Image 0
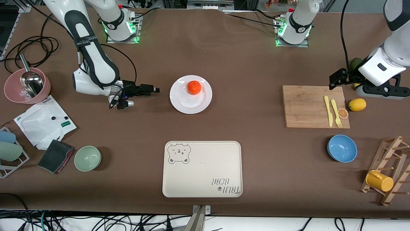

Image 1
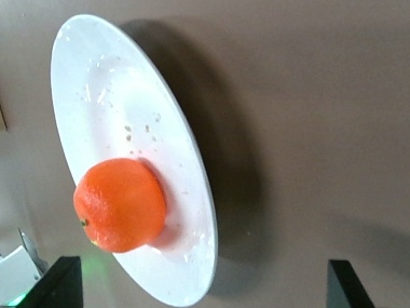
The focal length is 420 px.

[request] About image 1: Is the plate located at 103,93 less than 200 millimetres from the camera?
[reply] No.
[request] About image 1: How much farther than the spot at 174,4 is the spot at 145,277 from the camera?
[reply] About 105 millimetres.
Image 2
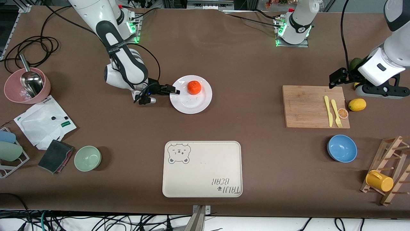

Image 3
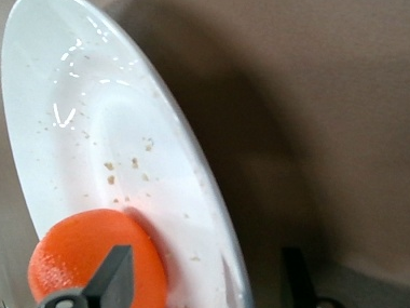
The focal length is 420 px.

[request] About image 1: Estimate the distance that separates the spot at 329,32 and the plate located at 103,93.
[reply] About 224 millimetres.
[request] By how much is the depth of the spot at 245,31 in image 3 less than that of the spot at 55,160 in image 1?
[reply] 421 millimetres.
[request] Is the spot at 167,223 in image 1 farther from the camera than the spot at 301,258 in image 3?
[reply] Yes.
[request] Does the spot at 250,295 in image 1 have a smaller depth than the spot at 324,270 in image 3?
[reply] No.
